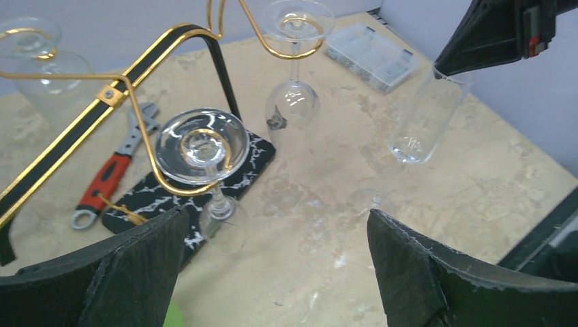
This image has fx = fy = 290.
To center on the red-handled wrench, the arm must translate left.
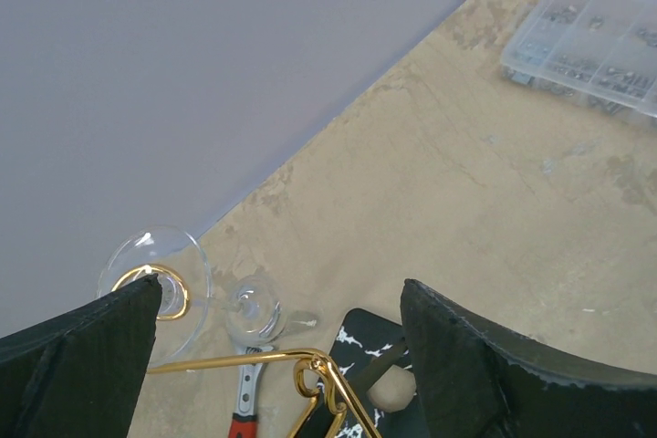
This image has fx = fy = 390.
To center on the red-handled wrench, the arm must translate left.
